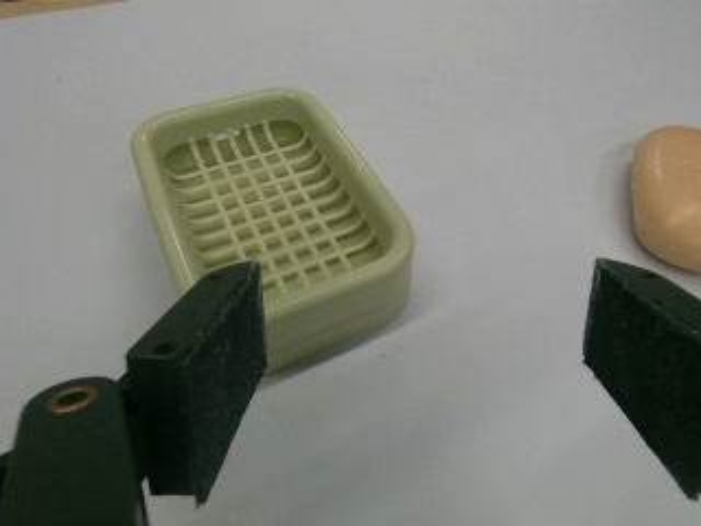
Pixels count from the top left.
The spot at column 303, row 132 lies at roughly 23.1 centimetres from the camera.
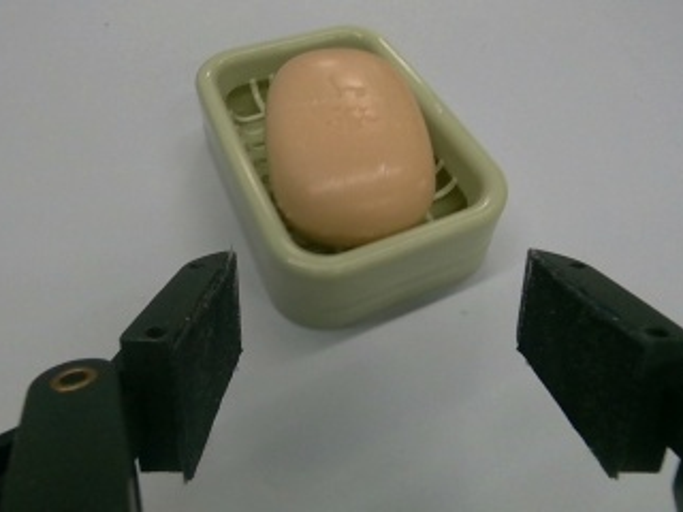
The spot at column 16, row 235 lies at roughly 17.8 centimetres from the camera.
